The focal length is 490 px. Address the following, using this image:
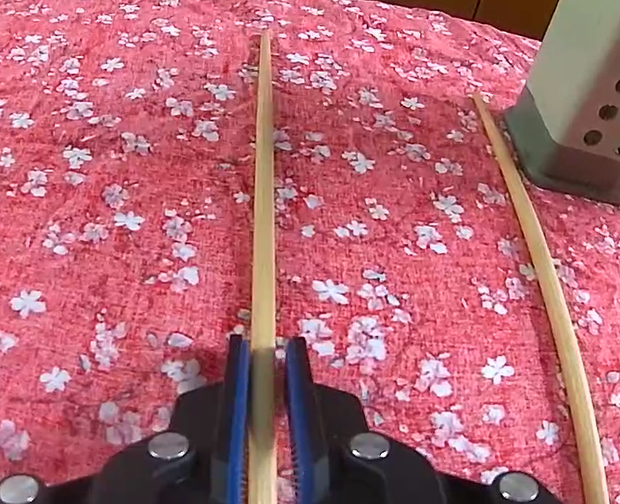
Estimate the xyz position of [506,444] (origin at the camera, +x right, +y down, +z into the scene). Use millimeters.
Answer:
(58, 56, 125)

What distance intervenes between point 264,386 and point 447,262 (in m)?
0.078

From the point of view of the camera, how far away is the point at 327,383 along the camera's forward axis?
0.424ft

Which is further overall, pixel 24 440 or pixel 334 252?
pixel 334 252

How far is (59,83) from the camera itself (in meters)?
0.192

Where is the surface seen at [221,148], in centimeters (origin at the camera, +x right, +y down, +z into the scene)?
(-3.3, -3.9, 17.9)

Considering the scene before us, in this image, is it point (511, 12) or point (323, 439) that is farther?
point (511, 12)

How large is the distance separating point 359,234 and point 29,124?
0.463 ft

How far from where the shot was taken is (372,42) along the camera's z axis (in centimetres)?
25.0

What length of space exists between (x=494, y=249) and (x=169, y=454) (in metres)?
0.137

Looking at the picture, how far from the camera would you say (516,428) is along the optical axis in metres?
0.128

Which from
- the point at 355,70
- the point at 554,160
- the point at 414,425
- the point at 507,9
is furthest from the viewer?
the point at 507,9

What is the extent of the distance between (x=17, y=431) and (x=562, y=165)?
223mm

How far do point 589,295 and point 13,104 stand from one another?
25.2cm

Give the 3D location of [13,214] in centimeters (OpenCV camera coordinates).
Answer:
(-10.2, -1.2, 14.4)

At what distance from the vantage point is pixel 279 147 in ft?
0.607

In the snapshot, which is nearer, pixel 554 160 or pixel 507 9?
pixel 554 160

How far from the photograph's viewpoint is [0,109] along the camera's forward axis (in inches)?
6.94

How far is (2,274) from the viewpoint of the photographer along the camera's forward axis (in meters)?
0.130

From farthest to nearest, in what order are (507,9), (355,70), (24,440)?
1. (507,9)
2. (355,70)
3. (24,440)

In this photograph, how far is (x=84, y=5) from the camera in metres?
0.240

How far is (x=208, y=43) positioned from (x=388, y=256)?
5.77 inches

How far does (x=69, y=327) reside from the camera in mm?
125
